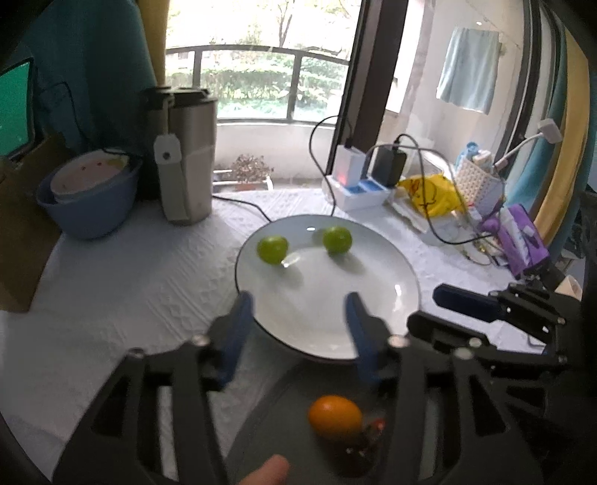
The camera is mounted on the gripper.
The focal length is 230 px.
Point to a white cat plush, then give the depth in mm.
I don't see the white cat plush anywhere in the frame.
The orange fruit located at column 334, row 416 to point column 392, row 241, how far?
The distance separating the orange fruit located at column 334, row 416 and point column 392, row 241 is roughly 246 millimeters.
